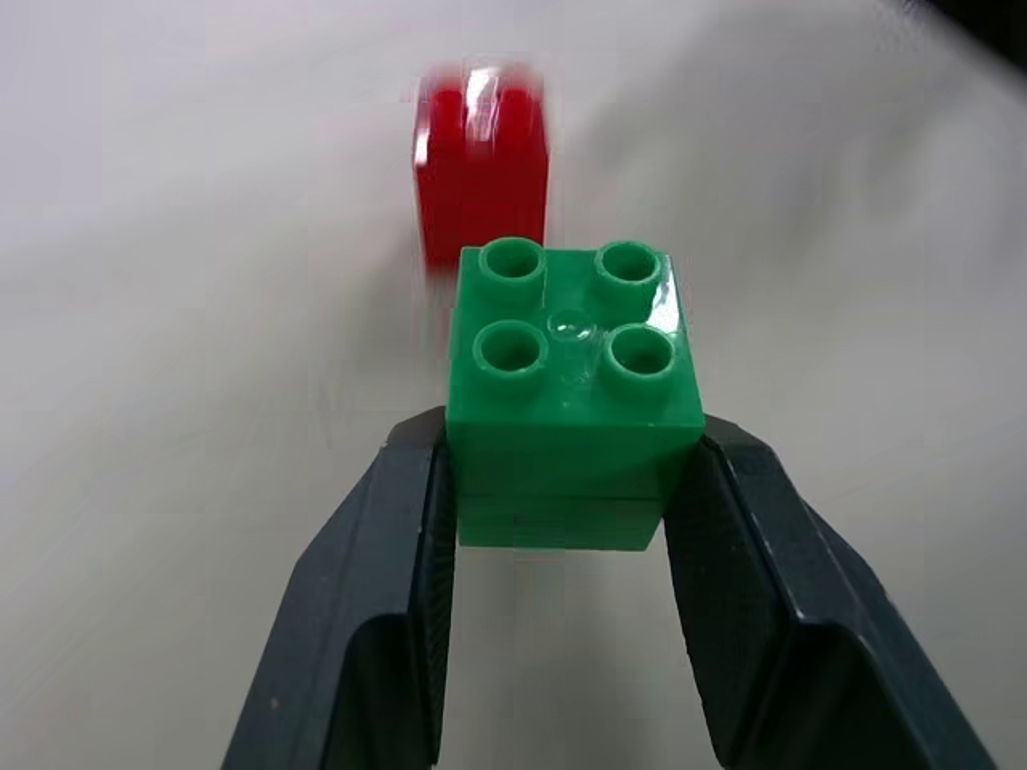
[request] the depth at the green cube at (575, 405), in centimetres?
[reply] It's about 8.1 cm away.
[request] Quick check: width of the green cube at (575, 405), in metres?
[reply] I'd put it at 0.032 m.
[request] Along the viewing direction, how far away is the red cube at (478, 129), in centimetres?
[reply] Close to 15.4 cm.
